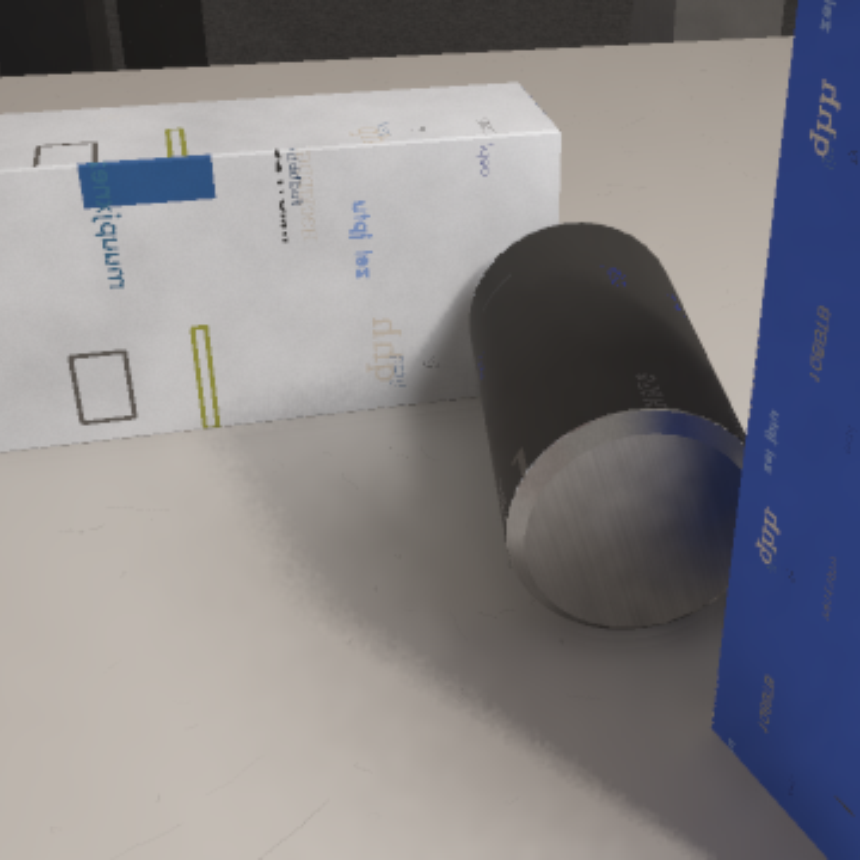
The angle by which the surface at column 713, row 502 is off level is 90°.
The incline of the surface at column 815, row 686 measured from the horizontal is 90°.
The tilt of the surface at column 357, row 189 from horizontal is 90°.
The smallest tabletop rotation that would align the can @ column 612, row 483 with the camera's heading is 2°.
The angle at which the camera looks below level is 31°.
